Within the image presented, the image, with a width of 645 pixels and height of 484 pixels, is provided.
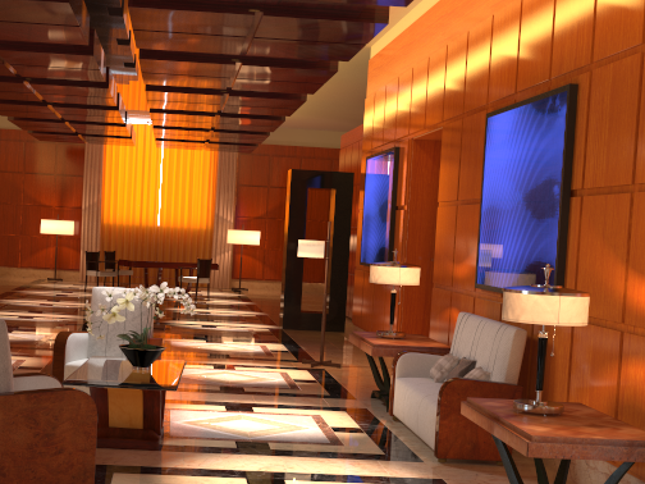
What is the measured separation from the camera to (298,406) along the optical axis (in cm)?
985

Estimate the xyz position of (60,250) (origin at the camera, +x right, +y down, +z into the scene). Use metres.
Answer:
(-6.67, 0.21, 28.51)

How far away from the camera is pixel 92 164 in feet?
93.3

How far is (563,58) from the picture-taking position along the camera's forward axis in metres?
7.97

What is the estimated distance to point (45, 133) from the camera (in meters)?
23.3

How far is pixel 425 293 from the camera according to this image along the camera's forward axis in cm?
1300

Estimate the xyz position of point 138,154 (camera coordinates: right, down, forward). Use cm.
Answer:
(-467, -223, 2869)

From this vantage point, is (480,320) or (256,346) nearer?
(480,320)

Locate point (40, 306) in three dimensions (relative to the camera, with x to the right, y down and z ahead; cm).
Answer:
(-488, 111, 1928)

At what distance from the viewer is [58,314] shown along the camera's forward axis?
17922 millimetres

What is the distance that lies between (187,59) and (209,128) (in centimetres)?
869

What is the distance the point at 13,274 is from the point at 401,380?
21040 mm

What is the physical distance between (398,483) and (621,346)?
156 centimetres

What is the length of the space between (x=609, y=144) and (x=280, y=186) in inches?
881

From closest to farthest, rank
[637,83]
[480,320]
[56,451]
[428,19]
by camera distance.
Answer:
1. [56,451]
2. [637,83]
3. [480,320]
4. [428,19]

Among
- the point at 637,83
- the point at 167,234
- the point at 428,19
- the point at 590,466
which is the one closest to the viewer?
the point at 637,83

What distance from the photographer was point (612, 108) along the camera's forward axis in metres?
7.04

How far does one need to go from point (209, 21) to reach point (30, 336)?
614cm

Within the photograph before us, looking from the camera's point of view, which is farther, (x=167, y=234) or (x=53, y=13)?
(x=167, y=234)

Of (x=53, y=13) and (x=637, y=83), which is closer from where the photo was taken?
(x=637, y=83)

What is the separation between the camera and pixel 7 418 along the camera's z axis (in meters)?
5.80

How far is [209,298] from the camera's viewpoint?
23.7 meters

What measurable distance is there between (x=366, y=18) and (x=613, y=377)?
13.4 ft
